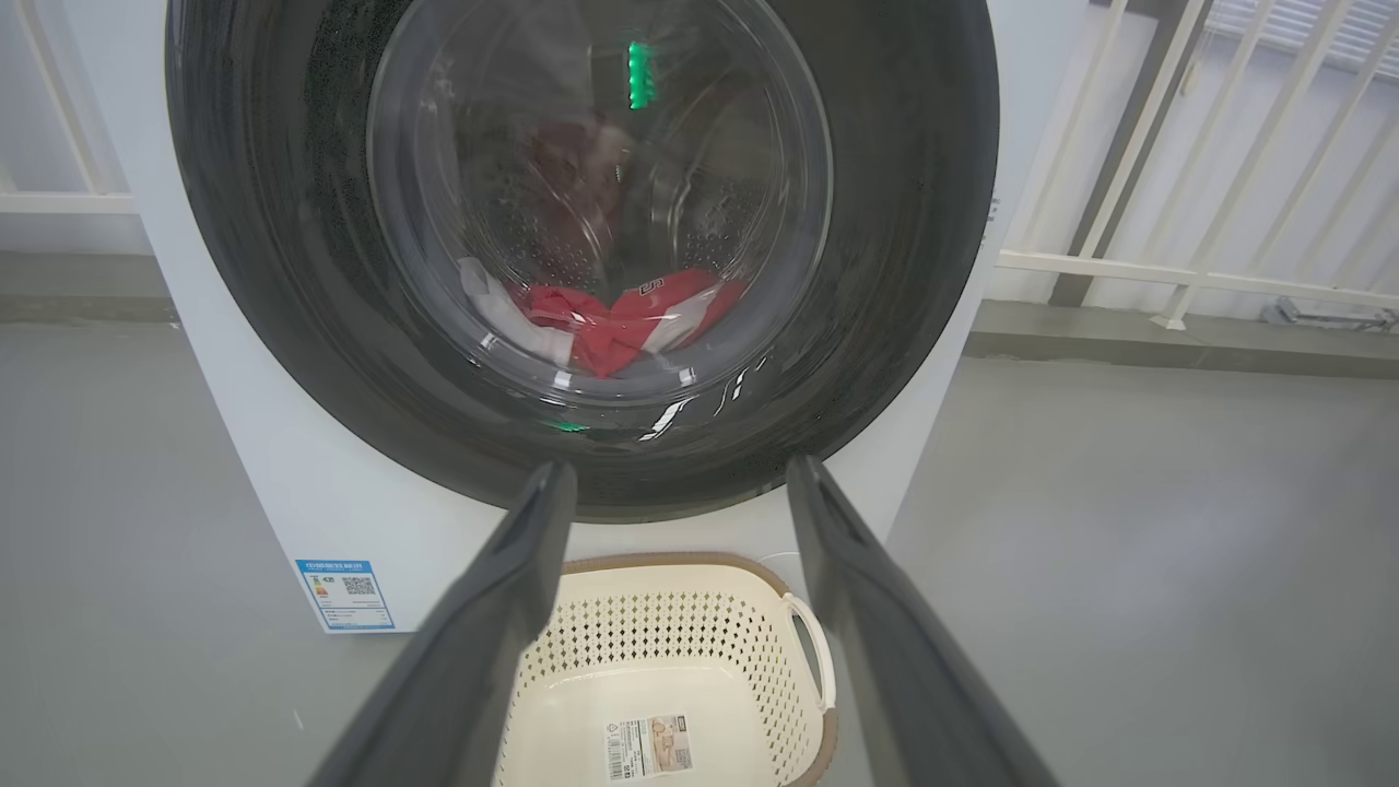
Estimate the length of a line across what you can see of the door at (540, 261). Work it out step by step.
True size ≈ 47.2 cm
Edges: (214, 261), (973, 261)
Apparent size = 973 - 214 = 759 px
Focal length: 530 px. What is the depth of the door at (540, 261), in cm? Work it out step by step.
Depth = focal length * true size / apparent size = 530 * 47.2 / 759 = 33.0 cm
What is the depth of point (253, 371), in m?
0.368
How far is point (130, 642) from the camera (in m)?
0.471
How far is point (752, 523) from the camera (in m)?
0.503
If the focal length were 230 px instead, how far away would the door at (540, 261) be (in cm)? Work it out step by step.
Depth = focal length * true size / apparent size = 230 * 47.2 / 759 = 14.3 cm
